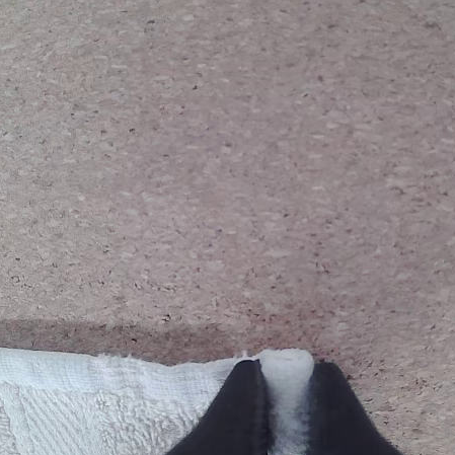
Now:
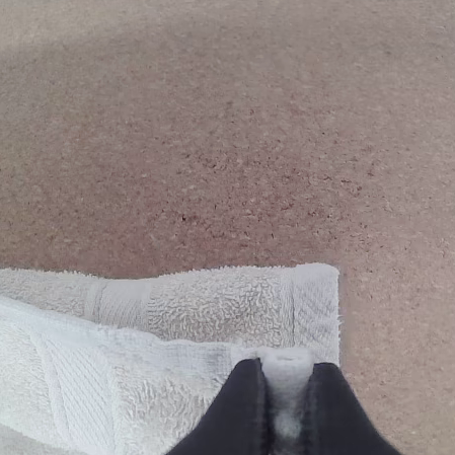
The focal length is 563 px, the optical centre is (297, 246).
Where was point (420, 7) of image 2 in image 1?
out of view
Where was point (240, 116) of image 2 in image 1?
[148, 331]
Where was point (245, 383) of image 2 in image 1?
on the gripper
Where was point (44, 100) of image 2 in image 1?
out of view
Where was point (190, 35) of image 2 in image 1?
[23, 142]
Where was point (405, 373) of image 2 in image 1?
out of view
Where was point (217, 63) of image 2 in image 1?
[82, 208]
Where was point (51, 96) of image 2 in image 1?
out of view
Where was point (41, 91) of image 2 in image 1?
out of view
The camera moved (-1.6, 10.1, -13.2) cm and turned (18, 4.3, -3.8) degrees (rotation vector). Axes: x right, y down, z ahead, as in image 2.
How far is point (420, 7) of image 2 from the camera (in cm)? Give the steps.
In image 1: out of view, so can't triangulate
Depth: about 23.5 cm
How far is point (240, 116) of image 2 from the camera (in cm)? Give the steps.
In image 1: (148, 331)
Lens distortion: too large to triangulate
Depth: about 22.7 cm
